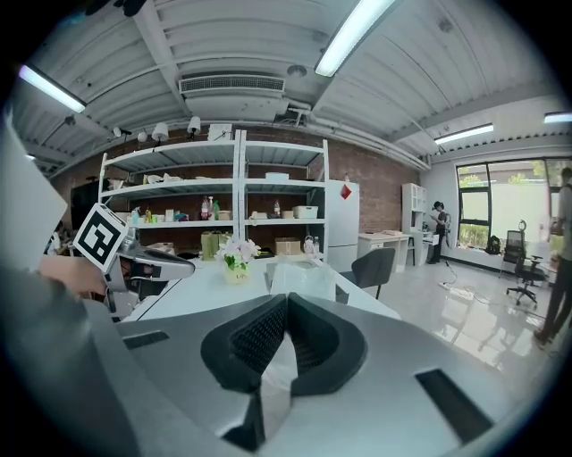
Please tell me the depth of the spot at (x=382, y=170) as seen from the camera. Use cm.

About 251.9cm from the camera.

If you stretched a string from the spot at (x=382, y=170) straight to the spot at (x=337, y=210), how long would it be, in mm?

It's about 2073mm.

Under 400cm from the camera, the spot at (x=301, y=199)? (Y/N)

Y.

